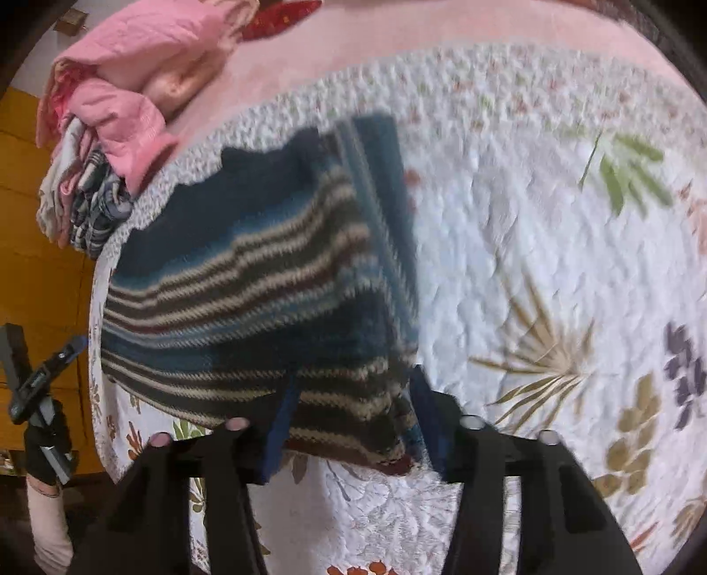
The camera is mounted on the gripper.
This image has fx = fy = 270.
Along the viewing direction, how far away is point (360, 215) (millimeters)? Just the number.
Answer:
162
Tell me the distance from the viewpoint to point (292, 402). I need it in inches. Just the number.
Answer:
3.9
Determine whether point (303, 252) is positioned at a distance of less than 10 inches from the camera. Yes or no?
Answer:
Yes
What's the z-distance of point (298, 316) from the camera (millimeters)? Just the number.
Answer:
178
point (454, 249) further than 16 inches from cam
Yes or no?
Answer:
No
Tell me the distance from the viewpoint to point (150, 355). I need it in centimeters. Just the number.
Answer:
25.8
